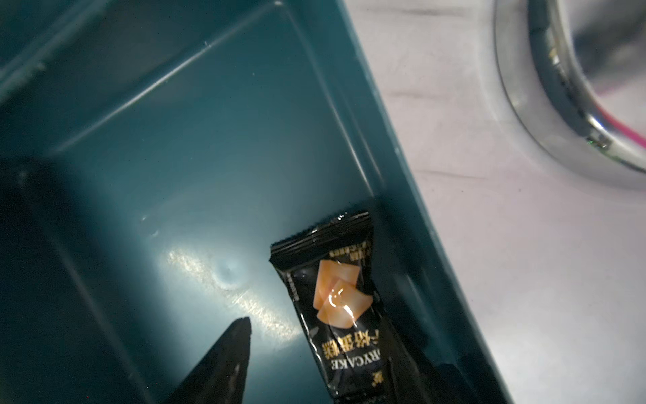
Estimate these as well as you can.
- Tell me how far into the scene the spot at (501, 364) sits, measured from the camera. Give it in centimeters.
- I'd estimate 11.8 centimeters.
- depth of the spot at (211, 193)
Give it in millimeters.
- 126 millimeters.
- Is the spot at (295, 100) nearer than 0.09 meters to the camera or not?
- no
